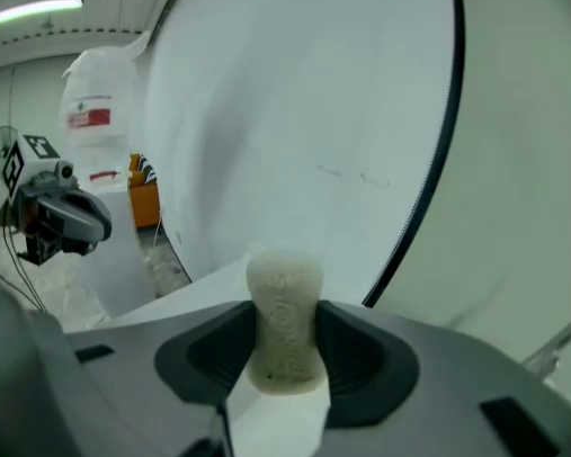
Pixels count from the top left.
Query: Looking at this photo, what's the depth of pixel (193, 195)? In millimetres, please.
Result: 675 mm
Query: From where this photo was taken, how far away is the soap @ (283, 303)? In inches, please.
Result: 4.3 in
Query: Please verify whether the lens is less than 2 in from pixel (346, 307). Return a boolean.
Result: false
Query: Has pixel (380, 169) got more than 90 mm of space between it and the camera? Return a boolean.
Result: true
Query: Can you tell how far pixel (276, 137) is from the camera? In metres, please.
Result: 0.300 m
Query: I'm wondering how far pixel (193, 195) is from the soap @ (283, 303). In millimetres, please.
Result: 720 mm
